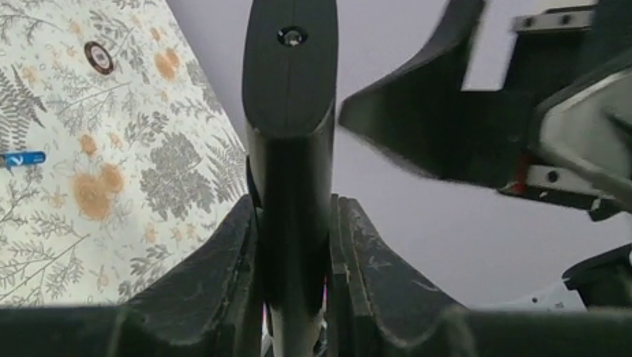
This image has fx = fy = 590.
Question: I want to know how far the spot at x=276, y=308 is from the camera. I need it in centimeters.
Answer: 12.6 cm

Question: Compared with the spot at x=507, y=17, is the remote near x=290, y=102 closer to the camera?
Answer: yep

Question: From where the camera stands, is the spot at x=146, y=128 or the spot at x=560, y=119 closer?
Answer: the spot at x=560, y=119

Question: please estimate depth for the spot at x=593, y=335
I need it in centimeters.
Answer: 3.4 cm

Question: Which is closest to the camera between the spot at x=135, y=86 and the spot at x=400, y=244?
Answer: the spot at x=135, y=86

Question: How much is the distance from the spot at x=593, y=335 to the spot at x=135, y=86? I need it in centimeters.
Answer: 68.5 cm

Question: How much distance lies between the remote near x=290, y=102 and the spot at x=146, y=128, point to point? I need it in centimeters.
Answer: 60.2 cm

